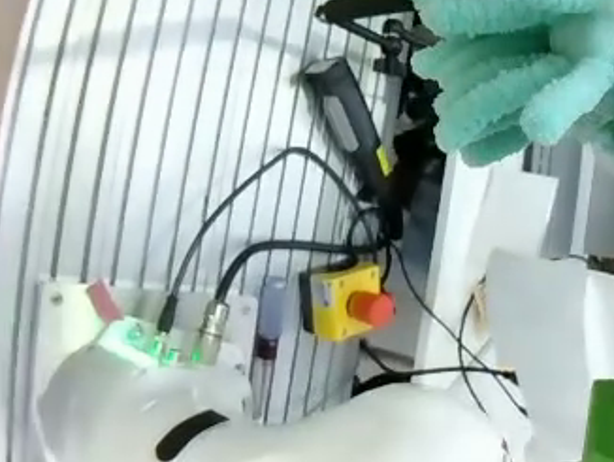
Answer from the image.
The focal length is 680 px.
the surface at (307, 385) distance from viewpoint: 69.3 centimeters
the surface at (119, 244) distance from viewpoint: 53.7 centimeters
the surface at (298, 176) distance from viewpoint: 65.2 centimeters
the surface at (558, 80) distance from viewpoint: 12.8 centimeters
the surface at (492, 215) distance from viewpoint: 71.7 centimeters
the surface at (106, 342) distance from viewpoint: 52.4 centimeters
